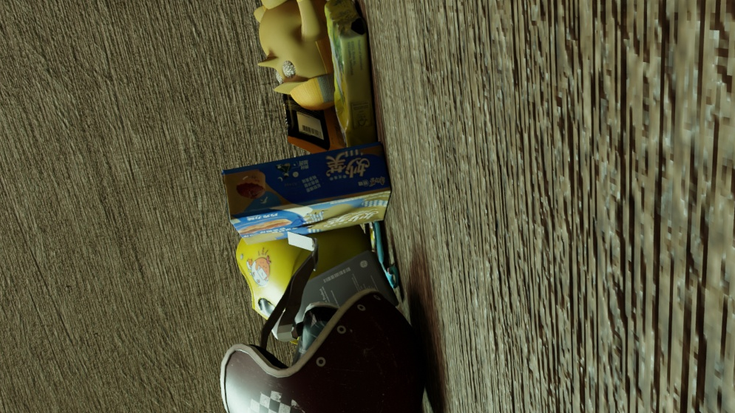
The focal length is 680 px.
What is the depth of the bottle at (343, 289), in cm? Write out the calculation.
Edge pixels: (272, 331), (394, 291)
Actual span ≈ 17.7 cm
Span in the image = √((394 − 272)² + (331 − 291)²) = 128 px
Distance = focal length × actual span ÷ span in the image = 680 × 17.7 ÷ 128 = 94.0 cm
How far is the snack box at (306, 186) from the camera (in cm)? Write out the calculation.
Edge pixels: (228, 209), (389, 179)
Actual span ≈ 21.9 cm
Span in the image = √((389 − 228)² + (209 − 179)²) = 164 px
Distance = focal length × actual span ÷ span in the image = 680 × 21.9 ÷ 164 = 90.8 cm
